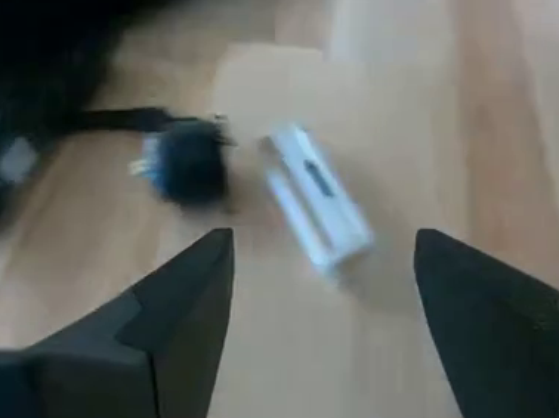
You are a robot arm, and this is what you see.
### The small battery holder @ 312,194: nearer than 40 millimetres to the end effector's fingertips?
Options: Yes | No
No

